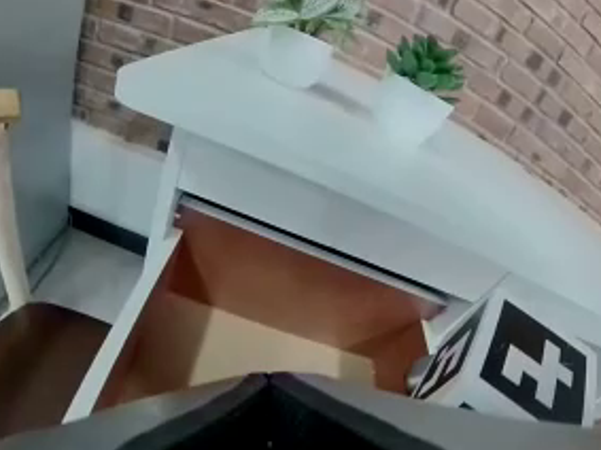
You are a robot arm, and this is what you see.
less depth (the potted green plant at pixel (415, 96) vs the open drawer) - The potted green plant.
